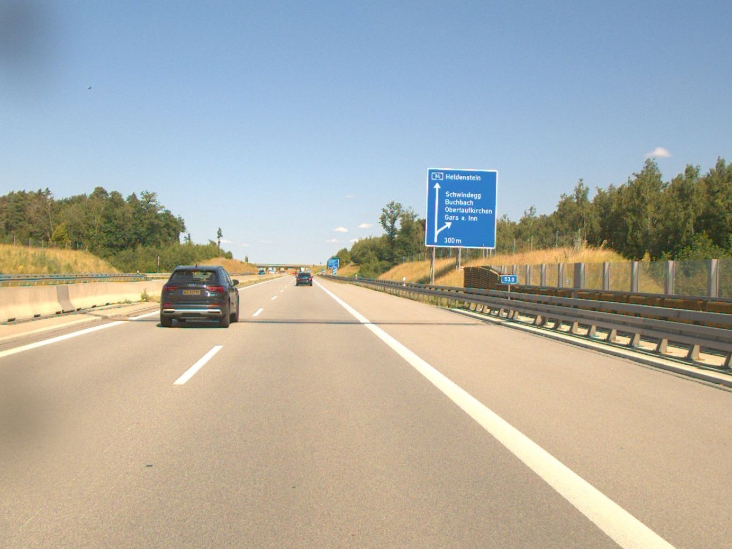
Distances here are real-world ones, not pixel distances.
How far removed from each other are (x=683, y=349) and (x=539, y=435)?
9.59m

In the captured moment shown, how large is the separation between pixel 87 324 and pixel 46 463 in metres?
17.3

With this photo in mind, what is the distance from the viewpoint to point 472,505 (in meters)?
5.79

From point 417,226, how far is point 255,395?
54.9 m

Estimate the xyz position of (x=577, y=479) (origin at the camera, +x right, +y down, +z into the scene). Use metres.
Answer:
(1.58, 1.47, 6.51)

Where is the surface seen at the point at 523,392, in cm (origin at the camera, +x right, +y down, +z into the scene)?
(203, 145, 1121)

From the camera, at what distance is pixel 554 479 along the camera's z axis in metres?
6.48

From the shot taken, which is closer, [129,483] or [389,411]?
[129,483]

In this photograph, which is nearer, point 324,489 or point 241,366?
point 324,489

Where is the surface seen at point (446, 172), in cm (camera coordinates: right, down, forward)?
(605, -735, 6483)

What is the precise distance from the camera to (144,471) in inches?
252

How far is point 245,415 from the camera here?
8.99 metres

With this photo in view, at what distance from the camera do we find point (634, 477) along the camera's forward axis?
6626 mm

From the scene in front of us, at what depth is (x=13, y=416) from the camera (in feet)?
28.6

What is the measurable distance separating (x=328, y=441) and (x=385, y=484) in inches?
60.9

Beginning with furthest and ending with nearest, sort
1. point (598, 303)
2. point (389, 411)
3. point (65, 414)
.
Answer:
1. point (598, 303)
2. point (389, 411)
3. point (65, 414)

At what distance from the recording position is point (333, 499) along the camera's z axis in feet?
19.0

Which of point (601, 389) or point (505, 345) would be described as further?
point (505, 345)

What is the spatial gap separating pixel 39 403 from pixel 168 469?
3.70 meters

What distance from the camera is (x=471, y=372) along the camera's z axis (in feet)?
43.6

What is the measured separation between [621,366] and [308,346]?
6.21m

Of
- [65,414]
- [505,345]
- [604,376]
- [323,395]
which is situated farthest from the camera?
[505,345]

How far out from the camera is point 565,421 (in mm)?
9102
